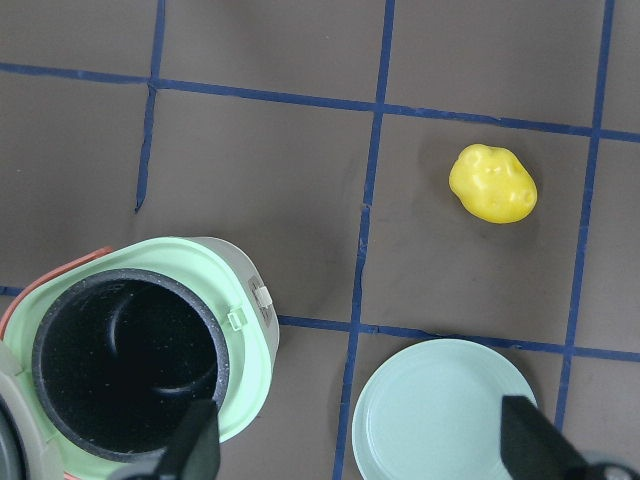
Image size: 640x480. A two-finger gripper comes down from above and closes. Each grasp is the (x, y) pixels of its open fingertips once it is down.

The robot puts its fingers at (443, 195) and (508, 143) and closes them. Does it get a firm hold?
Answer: Yes

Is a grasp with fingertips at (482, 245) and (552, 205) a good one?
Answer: No

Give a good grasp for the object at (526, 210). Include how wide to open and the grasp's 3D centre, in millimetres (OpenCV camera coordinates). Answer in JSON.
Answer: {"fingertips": [[456, 212], [521, 158]], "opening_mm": 88, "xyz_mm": [172, -54, 488]}

